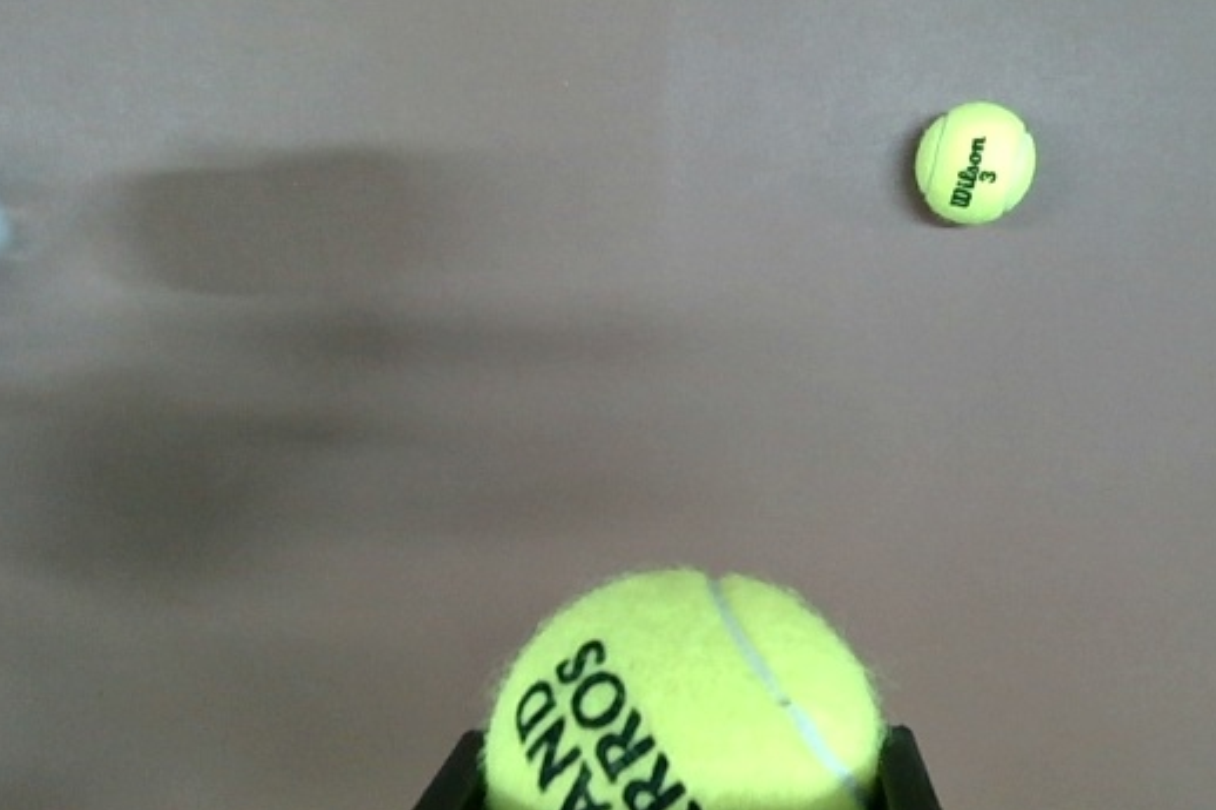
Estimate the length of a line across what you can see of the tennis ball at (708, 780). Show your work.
Actual span ≈ 5.7 cm
Edges: (487, 780), (874, 780)
Span in the image = 874 - 487 = 387 px
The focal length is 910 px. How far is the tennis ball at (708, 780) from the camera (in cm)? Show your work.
Depth = focal length · actual span / span in the image = 910 · 5.7 / 387 = 13.4 cm
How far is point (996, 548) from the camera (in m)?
0.624
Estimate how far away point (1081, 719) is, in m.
0.656
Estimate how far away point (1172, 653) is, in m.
0.643
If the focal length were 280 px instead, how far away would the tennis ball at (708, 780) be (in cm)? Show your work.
Depth = focal length · actual span / span in the image = 280 · 5.7 / 387 = 4.1 cm
